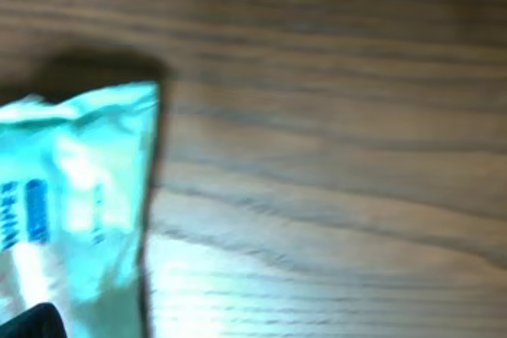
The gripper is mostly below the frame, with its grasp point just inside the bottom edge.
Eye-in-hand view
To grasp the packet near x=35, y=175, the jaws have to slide left.
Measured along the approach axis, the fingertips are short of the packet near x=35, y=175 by 1.8 in.
